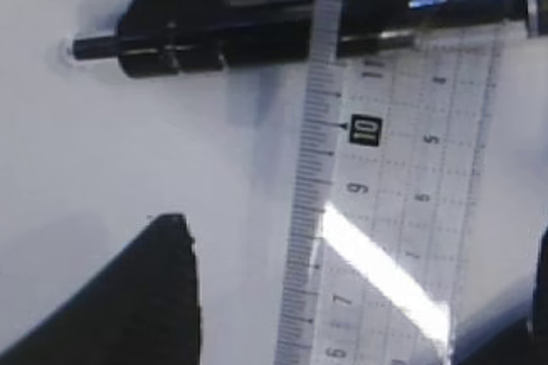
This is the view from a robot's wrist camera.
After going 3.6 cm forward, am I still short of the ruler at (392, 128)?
no
